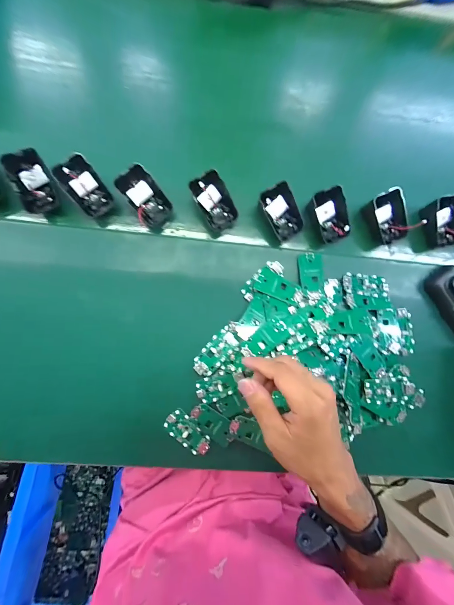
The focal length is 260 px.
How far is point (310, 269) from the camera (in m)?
0.346
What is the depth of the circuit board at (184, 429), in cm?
33.4
